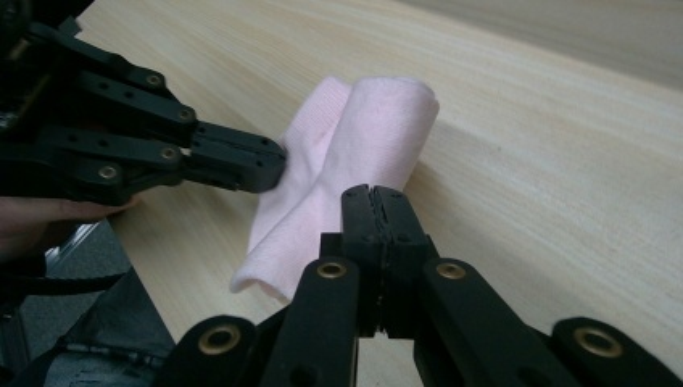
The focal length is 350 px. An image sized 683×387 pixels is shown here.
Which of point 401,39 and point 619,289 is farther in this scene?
point 401,39

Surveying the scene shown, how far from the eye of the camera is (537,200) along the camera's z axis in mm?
135

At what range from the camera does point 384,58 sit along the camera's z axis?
0.19 m

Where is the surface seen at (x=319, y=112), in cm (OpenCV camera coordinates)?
(-1.0, -3.7, 16.1)

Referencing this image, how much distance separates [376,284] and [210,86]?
214 millimetres

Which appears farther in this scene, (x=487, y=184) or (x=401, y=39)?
(x=401, y=39)

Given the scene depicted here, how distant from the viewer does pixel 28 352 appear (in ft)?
3.09

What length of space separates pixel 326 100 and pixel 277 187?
0.151 feet

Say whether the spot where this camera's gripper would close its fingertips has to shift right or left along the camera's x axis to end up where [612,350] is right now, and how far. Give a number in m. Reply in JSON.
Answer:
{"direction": "right", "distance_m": 0.031}

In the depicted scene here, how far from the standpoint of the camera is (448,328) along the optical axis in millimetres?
56

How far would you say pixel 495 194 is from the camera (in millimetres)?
142

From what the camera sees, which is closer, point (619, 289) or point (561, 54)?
point (619, 289)

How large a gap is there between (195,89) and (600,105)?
235mm

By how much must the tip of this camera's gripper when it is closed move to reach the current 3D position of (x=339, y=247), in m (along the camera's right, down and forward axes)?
(-0.009, 0.006, -0.031)

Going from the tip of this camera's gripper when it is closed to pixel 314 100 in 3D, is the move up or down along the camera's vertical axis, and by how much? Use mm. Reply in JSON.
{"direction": "up", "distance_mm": 50}

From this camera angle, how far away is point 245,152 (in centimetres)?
15.2

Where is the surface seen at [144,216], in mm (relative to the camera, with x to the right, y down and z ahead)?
(-119, 14, 211)

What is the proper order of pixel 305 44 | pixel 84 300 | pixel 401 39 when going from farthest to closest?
1. pixel 84 300
2. pixel 305 44
3. pixel 401 39

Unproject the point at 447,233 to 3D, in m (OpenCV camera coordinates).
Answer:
(0.043, 0.016, 0.143)

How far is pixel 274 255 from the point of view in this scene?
11.4cm

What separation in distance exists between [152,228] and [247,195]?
65mm

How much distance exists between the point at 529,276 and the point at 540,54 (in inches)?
4.06

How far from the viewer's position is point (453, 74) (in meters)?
0.17

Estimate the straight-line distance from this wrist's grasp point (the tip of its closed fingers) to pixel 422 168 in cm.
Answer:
5.7

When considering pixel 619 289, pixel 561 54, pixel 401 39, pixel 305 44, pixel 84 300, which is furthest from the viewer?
pixel 84 300

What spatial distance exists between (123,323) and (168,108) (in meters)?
0.19

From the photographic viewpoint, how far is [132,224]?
0.695ft
